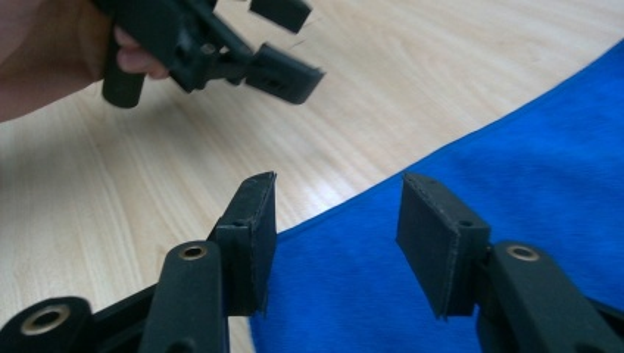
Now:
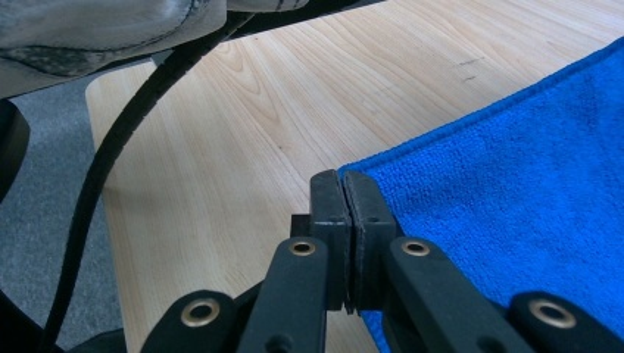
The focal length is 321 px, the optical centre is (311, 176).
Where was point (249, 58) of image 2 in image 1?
hidden
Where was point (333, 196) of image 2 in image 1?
on the gripper
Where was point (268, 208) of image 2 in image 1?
[71, 203]
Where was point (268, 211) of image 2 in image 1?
[70, 206]
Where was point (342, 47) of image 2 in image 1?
hidden
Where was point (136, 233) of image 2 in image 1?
out of view
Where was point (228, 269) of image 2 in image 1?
[20, 265]
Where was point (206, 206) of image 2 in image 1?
[17, 211]
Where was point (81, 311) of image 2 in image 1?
hidden
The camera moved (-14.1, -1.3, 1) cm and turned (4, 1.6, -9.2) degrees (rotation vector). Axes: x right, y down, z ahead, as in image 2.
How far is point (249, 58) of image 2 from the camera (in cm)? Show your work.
Match in image 1: hidden, so can't triangulate
Depth: about 30.5 cm
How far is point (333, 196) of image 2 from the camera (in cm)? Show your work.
Match in image 1: it moves with the camera, so can't triangulate
Depth: about 9.0 cm
